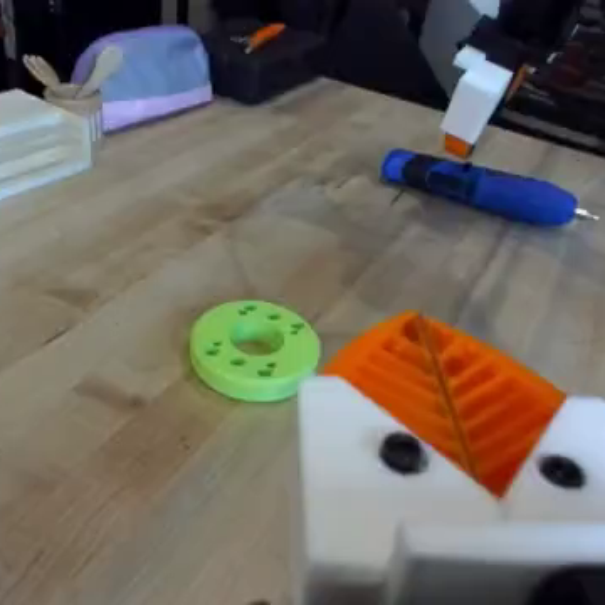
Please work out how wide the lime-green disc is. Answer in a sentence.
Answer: To fit around the lime-green disc, the fingers should spread 88 millimetres.
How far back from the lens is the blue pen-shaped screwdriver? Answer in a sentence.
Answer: The range from the camera to the blue pen-shaped screwdriver is 647 millimetres.
